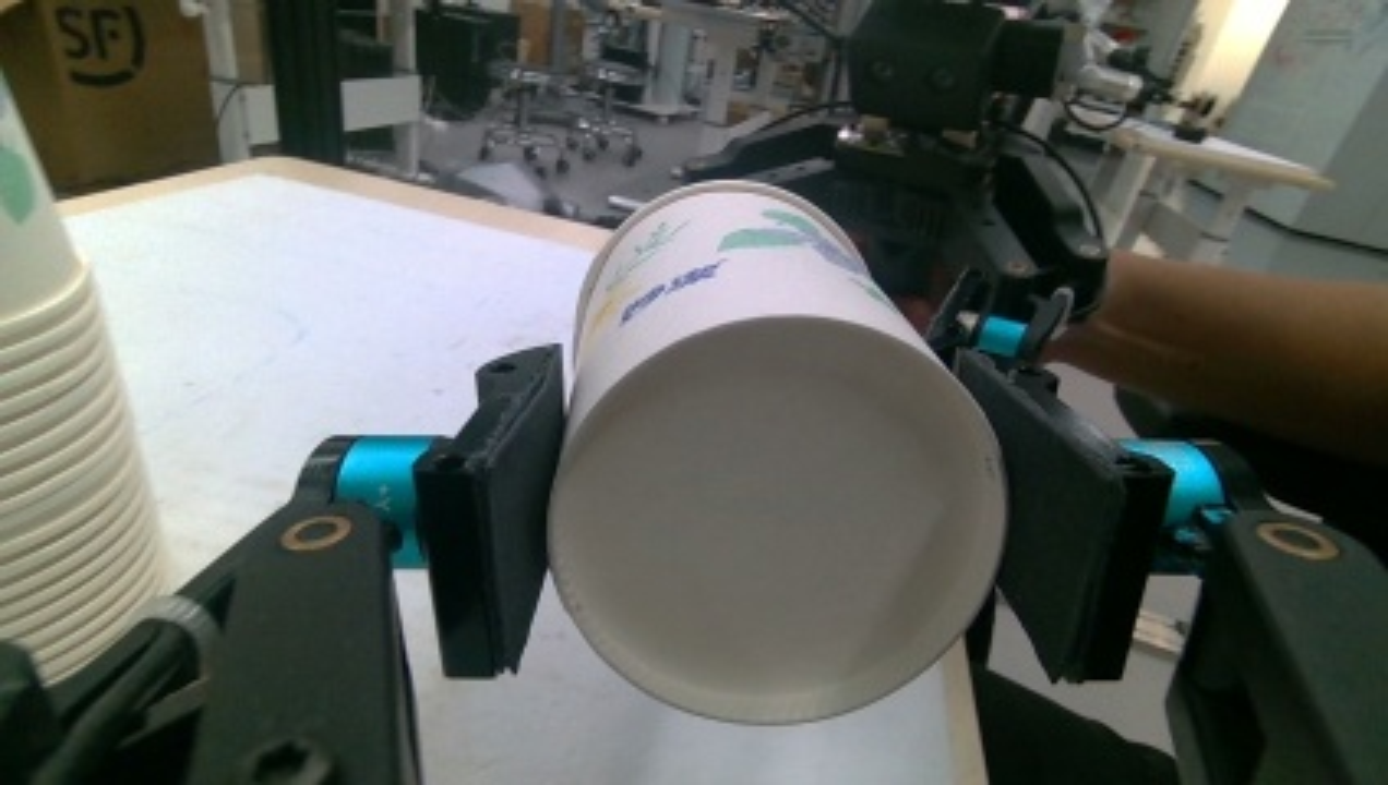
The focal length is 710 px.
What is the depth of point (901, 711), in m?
0.218
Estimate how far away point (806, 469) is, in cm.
8.1
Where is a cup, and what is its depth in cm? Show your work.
Position in the image: (770, 492)
Edges: (567, 428), (1001, 488)
Apparent span = √((1001 − 567)² + (488 − 428)²) = 438 px
True span ≈ 5.0 cm
Distance = focal length × true span ÷ apparent span = 710 × 5.0 ÷ 438 = 8.1 cm
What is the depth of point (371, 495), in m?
0.079
